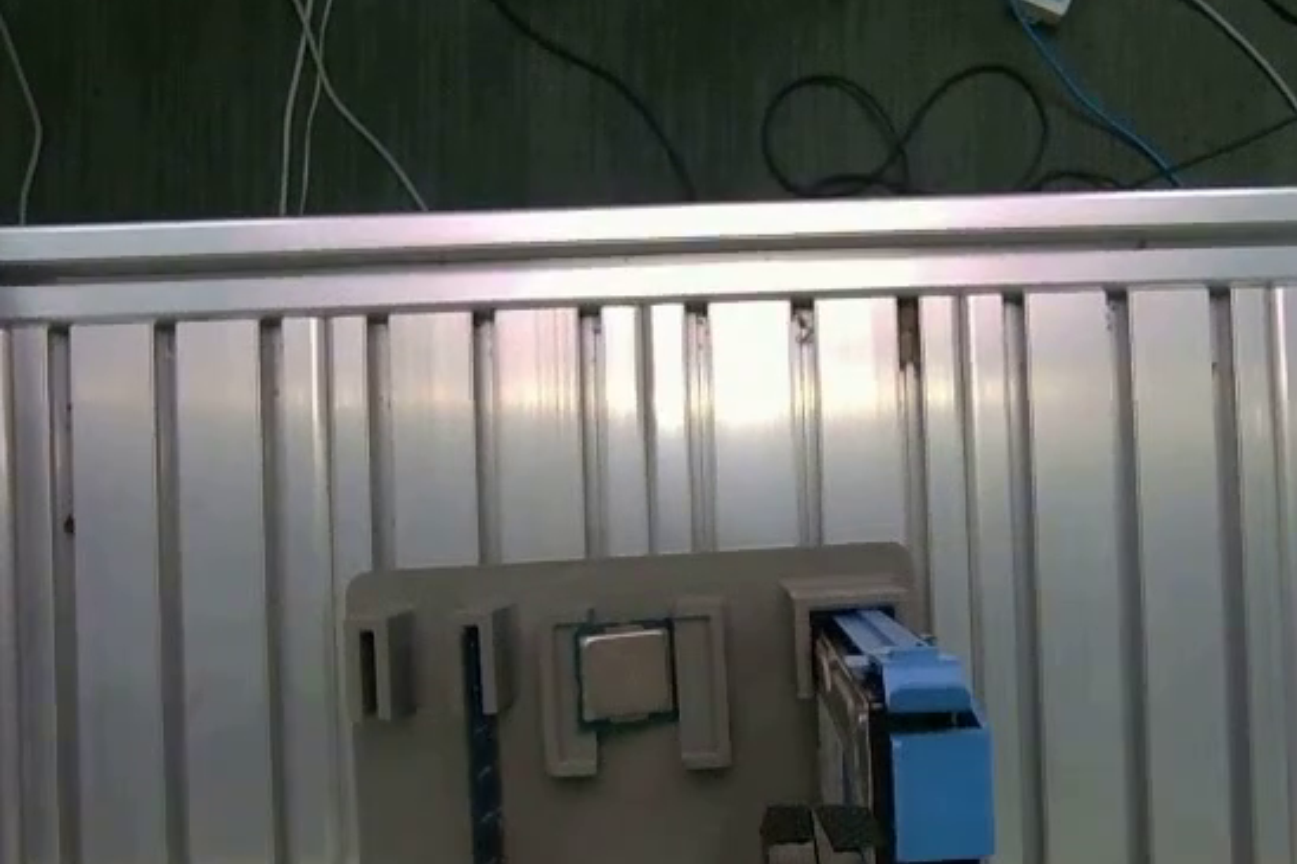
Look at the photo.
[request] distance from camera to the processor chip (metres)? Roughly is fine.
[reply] The camera is 0.33m from the processor chip.
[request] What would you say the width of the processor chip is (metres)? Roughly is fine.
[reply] roughly 0.03m
